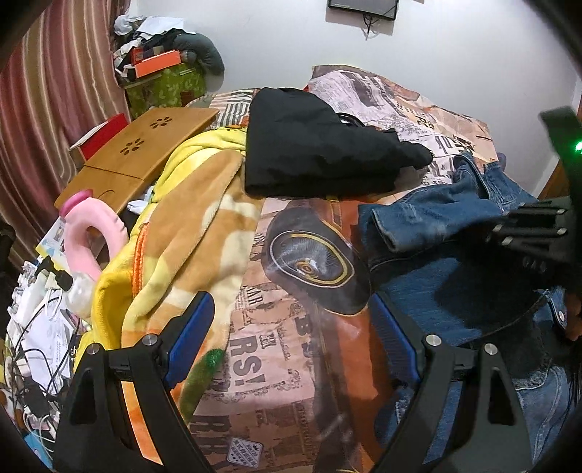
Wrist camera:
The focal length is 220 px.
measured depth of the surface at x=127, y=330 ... 177mm
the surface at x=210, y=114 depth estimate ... 587mm
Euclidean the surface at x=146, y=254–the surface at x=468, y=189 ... 432mm
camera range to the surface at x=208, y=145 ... 323mm
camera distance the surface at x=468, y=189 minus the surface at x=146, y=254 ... 36mm
